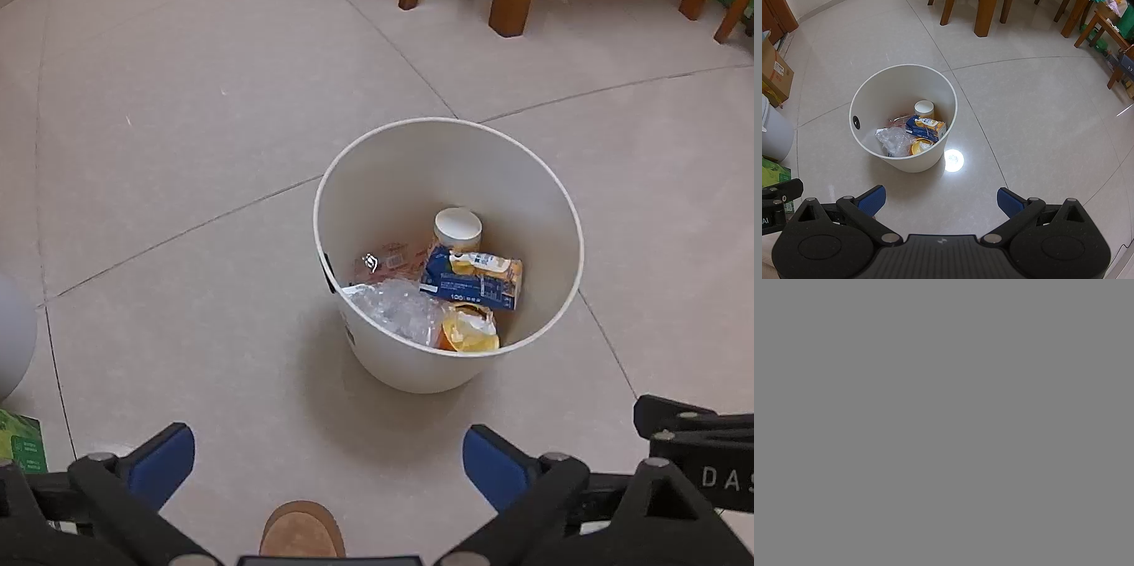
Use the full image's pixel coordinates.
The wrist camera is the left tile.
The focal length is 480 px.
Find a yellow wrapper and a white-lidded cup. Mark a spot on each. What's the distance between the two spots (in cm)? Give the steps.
Yellow wrapper: at (471, 330), depth ~ 47.0 cm
White-lidded cup: at (458, 228), depth ~ 47.8 cm
Offset across the image ~ 10.5 cm
Depth offset = 47.8 - 47.0 = 0.8 cm
Distance = sqrt(offset across the image**2 + depth offset**2) = sqrt(10.5**2 + 0.8**2) = 10.5 cm
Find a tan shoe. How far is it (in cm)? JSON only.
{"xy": [301, 528], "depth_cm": 47.0}
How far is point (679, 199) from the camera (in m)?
0.631
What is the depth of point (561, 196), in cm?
37.6
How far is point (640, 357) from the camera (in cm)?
54.9
